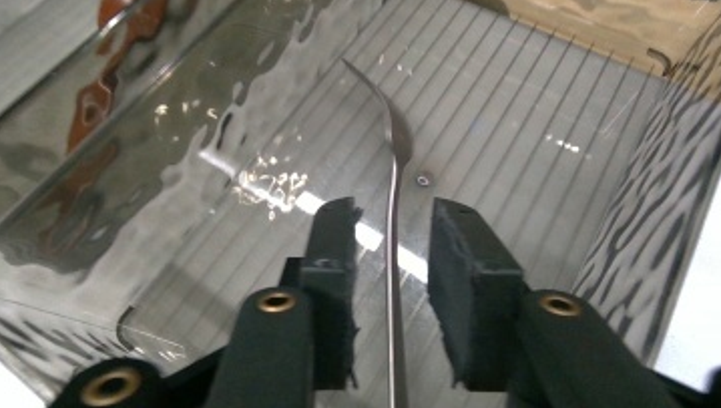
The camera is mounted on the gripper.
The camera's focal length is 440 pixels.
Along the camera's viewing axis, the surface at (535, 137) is 20.9 centimeters out.
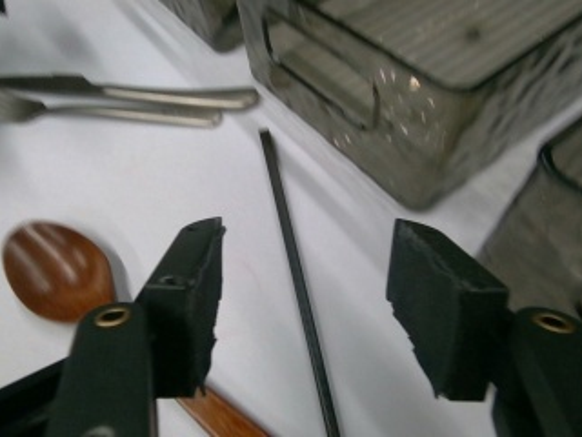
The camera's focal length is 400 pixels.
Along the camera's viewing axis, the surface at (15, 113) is 26.5 centimeters out.
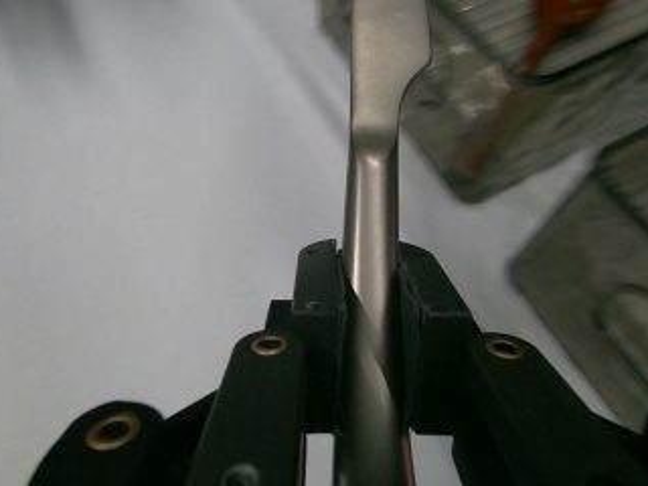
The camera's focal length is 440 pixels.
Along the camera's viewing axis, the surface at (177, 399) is 17.0 centimeters out.
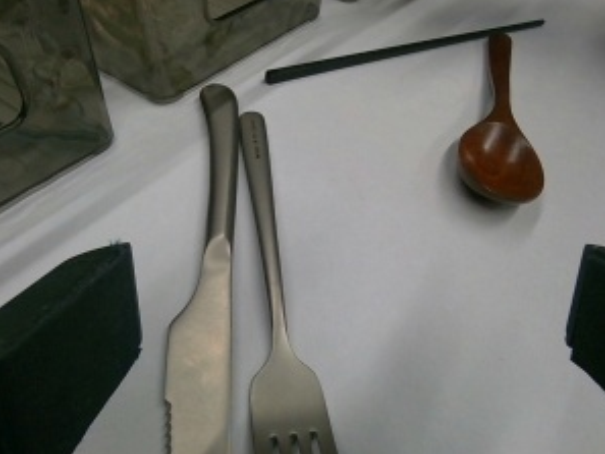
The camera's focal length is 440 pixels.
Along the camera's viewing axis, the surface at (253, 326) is 15.7 centimeters out.
